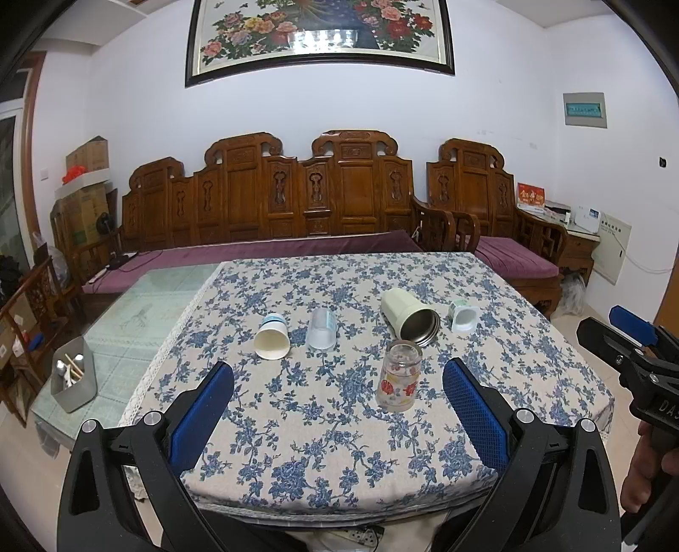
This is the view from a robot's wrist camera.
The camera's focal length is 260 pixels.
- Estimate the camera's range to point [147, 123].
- roughly 1.22 metres
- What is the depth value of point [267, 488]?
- roughly 0.26 metres
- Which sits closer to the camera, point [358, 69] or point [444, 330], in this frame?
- point [444, 330]
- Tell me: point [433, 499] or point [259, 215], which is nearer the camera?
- point [433, 499]
